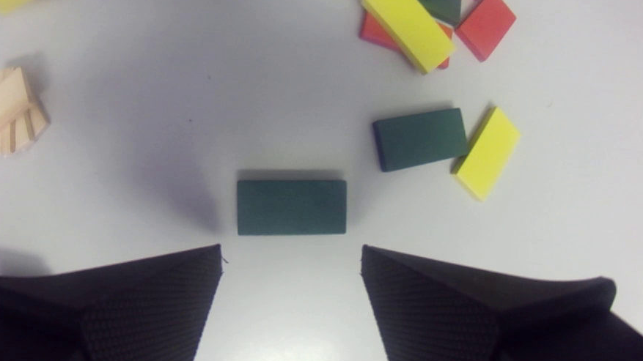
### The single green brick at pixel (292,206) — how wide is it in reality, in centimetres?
About 2.1 centimetres across.

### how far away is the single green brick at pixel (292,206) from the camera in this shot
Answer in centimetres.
12.6 centimetres, roughly.

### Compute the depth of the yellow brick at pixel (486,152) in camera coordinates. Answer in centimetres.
Looks like 13.6 centimetres.

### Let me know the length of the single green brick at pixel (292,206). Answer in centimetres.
Around 4.2 centimetres long.

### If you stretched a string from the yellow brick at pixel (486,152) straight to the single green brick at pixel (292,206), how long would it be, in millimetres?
I'd say 92 millimetres.

